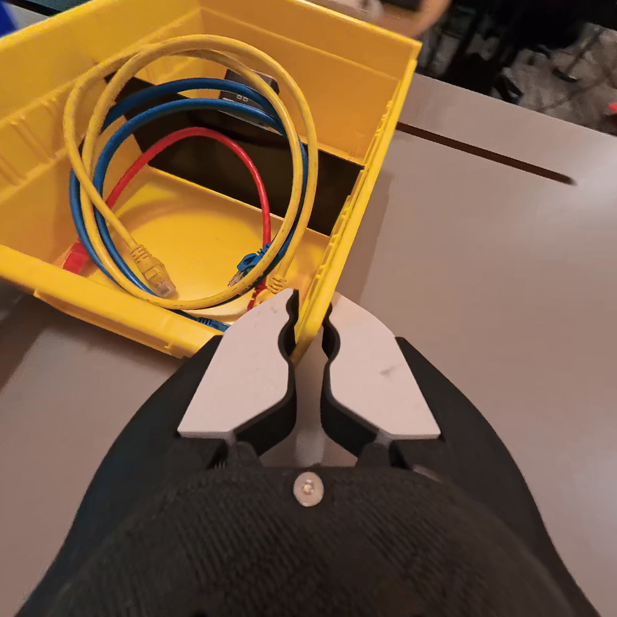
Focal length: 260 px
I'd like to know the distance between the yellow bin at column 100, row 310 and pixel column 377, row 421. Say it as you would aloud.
fourteen centimetres
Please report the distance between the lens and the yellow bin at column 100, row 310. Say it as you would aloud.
thirteen centimetres
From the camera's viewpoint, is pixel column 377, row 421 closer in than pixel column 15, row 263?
yep
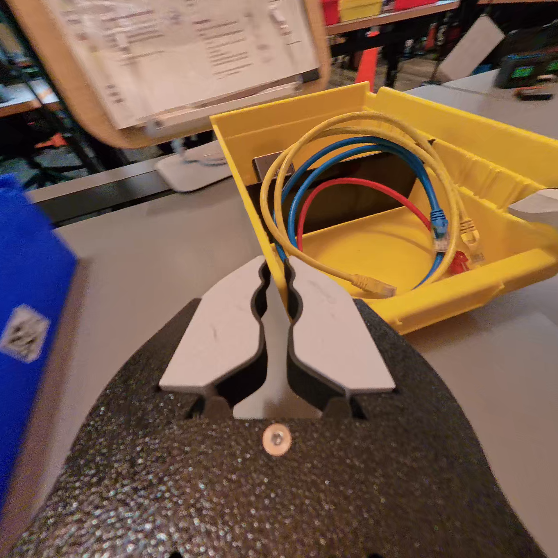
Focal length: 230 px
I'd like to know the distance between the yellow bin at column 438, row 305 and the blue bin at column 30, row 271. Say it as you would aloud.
thirty-three centimetres
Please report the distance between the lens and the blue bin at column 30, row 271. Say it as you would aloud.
twenty-two centimetres
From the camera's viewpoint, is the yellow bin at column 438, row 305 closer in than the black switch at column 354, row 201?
yep
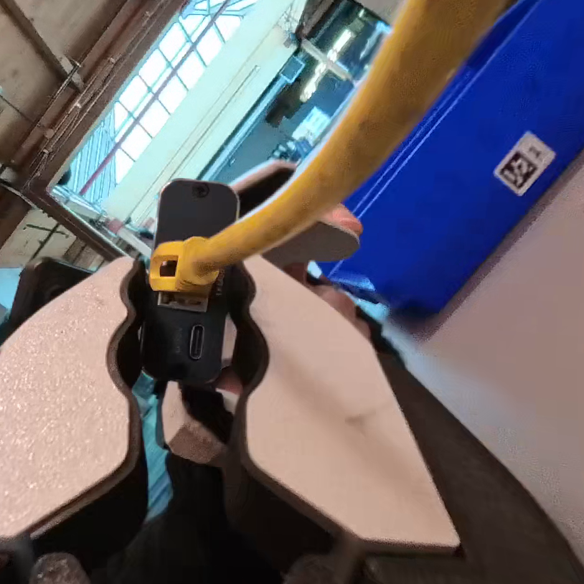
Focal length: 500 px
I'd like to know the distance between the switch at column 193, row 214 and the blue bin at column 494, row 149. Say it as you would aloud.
thirty-six centimetres
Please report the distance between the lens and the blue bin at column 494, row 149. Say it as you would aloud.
forty-four centimetres
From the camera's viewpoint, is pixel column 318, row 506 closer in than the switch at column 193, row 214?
yep
